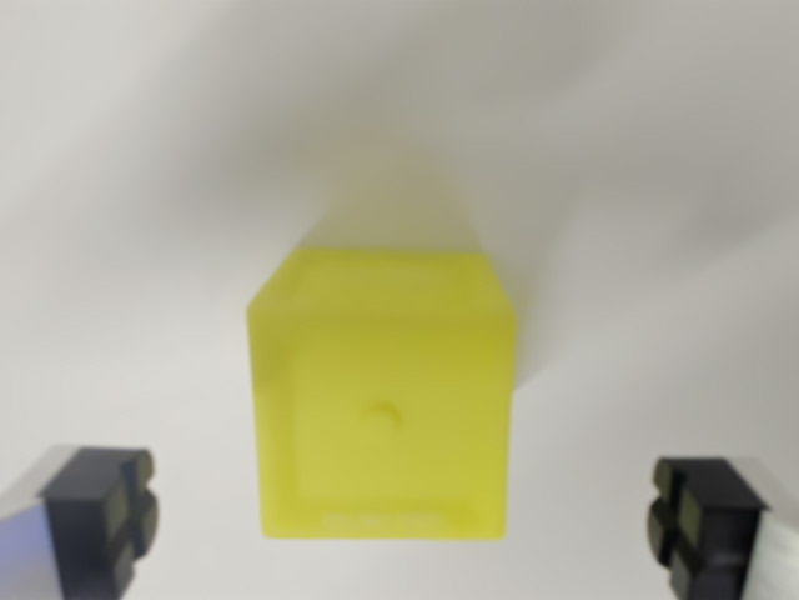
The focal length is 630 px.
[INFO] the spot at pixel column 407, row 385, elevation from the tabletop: 2.0 inches.
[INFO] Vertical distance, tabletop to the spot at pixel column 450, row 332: 2.1 inches.
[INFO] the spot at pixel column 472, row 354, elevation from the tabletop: 2.1 inches.
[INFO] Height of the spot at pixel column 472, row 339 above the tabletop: 2.1 inches.
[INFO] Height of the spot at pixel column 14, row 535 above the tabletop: 4.1 inches.
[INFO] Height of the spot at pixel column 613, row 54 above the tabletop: 0.0 inches.
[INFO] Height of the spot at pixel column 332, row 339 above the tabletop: 2.0 inches.
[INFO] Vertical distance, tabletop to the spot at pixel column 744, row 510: 3.8 inches.
